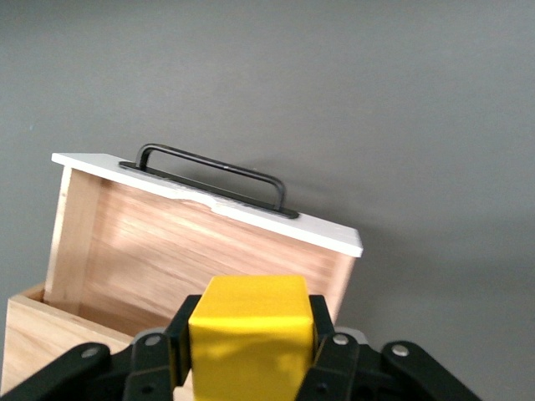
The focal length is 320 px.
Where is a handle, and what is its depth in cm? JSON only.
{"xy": [142, 160], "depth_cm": 34.3}
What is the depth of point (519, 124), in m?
0.40
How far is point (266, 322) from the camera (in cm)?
12.3
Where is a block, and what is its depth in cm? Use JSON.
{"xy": [252, 322], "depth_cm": 12.4}
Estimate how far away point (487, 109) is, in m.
0.40
